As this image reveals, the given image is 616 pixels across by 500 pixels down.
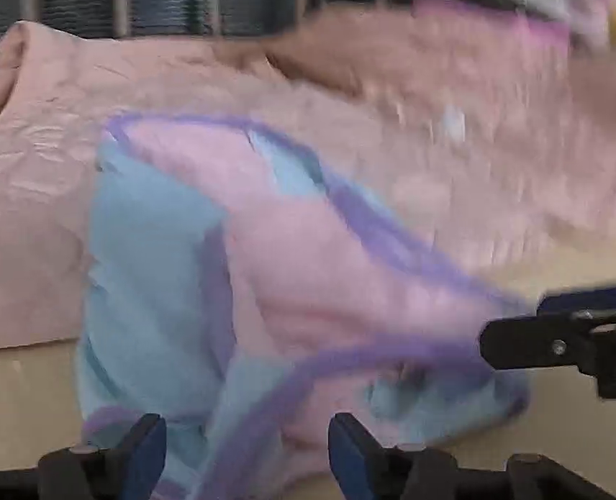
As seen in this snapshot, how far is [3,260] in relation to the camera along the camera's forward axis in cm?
29.3

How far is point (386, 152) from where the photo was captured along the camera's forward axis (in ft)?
1.655

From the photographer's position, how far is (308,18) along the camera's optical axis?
0.616 metres

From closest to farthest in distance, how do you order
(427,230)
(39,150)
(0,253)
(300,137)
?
1. (0,253)
2. (427,230)
3. (39,150)
4. (300,137)

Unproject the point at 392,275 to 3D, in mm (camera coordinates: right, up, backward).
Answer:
(39, -11, -249)

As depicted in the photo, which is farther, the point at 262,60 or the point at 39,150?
the point at 262,60

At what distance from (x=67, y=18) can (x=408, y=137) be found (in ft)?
1.662

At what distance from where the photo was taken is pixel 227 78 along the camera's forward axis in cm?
68.2

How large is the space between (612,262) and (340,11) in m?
0.410

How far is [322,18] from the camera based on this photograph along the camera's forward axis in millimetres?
606

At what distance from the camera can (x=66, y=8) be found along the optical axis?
2.161 feet

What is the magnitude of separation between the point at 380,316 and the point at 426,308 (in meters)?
0.021

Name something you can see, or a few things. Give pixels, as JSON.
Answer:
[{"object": "small garment", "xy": [250, 272]}]

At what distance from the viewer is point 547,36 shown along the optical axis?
0.609 metres

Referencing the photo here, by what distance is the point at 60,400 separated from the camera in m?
0.222

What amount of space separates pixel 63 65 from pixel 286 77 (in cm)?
29.6

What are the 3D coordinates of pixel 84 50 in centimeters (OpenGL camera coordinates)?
(-29.1, 27.4, -64.4)

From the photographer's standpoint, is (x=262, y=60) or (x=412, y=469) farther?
(x=262, y=60)
